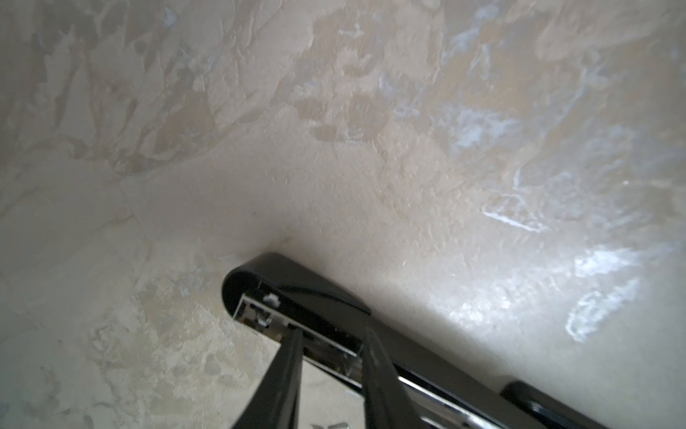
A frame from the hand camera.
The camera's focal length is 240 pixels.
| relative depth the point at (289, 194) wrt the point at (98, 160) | -0.8 in. |
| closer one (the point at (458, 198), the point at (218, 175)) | The point at (458, 198). |
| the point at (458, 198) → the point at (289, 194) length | 3.0 in. |
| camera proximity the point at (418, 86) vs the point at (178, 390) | The point at (418, 86). |
